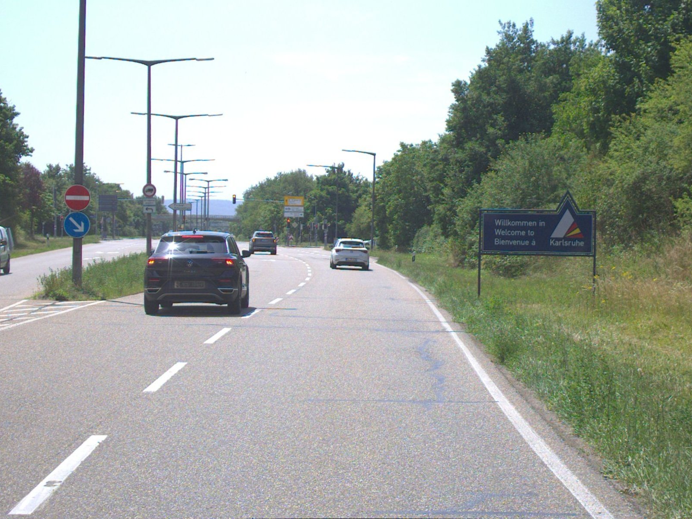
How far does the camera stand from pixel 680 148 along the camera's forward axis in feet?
150

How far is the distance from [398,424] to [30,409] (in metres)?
3.20

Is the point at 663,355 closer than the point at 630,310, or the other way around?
the point at 663,355

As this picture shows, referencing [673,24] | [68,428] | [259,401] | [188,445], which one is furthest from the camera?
[673,24]

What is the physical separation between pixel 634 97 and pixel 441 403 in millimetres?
40687

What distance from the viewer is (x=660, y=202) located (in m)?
47.6

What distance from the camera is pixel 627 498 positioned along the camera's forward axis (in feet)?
28.7

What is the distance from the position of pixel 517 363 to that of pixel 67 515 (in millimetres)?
9884

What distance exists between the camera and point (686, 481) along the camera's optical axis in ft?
27.7

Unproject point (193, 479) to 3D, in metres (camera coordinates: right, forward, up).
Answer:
(-0.94, 9.19, -1.36)

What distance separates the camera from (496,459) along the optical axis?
397 inches

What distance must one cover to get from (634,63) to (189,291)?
31240 mm

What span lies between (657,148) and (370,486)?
122 feet

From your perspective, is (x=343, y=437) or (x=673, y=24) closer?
(x=343, y=437)

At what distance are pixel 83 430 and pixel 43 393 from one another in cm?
275

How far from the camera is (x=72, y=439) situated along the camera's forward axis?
10.8m

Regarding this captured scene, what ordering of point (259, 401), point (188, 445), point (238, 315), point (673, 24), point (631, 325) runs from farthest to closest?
point (673, 24) > point (238, 315) > point (631, 325) > point (259, 401) > point (188, 445)

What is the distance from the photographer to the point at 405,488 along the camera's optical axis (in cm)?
881

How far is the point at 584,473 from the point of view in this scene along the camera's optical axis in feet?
31.1

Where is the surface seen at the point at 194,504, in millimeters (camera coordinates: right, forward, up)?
(-847, 8312, -1362)

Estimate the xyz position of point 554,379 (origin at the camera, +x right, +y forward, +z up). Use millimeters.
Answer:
(2062, 14682, -1176)

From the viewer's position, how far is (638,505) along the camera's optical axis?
8445 mm

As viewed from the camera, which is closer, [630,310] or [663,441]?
[663,441]
